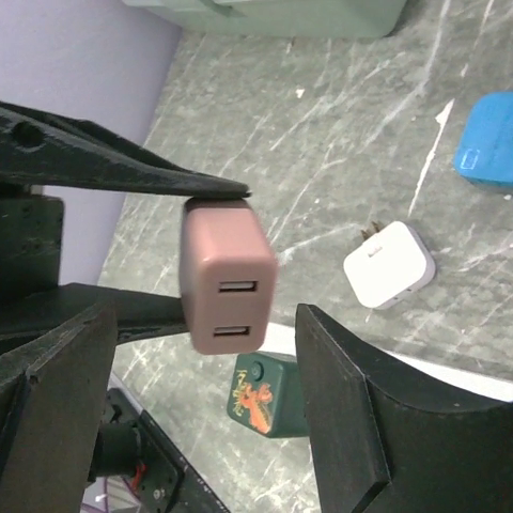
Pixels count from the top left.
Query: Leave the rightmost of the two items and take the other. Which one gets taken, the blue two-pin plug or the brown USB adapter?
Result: the brown USB adapter
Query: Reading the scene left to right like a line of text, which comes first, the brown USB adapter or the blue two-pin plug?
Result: the brown USB adapter
